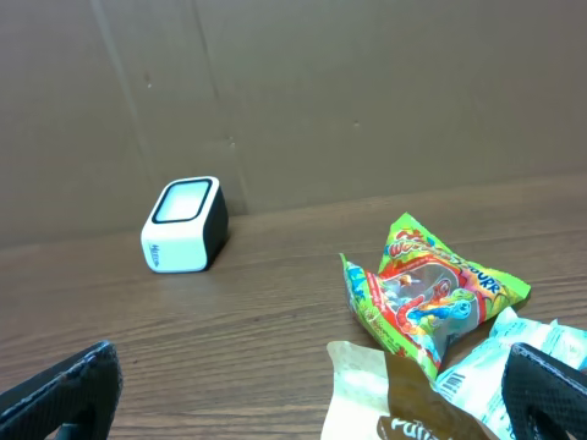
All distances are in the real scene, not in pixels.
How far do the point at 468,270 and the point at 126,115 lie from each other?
54.4cm

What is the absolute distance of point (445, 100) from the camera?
555mm

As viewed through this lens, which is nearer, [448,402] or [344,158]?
[448,402]

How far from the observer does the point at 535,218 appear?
0.48 m

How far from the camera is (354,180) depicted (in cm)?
62.4

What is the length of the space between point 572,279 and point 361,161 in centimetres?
32.7

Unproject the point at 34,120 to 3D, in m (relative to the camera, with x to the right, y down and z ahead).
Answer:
(-0.416, -0.161, 0.650)

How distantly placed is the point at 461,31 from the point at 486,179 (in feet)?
0.71

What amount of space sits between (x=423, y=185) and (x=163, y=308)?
1.360 ft

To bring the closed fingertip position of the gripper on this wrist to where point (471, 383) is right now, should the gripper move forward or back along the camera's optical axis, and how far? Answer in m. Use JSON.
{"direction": "forward", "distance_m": 0.158}

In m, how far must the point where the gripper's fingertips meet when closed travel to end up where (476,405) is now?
0.20

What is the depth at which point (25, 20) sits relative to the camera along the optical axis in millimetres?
581

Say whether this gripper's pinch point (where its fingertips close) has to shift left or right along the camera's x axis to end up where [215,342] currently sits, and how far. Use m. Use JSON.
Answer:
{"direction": "left", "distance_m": 0.079}

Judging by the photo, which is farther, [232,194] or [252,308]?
[232,194]

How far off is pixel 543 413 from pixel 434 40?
1.790 ft

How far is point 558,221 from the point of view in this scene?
0.46 m

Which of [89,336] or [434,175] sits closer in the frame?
[89,336]

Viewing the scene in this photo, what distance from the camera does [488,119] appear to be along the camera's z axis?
55.8cm

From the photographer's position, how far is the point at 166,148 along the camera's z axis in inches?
25.22

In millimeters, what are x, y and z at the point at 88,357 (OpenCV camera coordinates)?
(-44, 29, 86)

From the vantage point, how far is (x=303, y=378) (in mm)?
329

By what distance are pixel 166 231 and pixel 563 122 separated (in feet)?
1.87

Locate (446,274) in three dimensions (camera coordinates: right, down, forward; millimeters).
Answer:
(130, 46, 329)

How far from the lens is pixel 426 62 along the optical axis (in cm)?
53.7

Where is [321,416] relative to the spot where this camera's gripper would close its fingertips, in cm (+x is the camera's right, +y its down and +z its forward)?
(1.7, 11.1, 19.9)

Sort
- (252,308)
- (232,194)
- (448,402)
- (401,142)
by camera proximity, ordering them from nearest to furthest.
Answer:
(448,402), (252,308), (401,142), (232,194)

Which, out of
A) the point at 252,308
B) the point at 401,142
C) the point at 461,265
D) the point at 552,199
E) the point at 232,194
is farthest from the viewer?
the point at 232,194
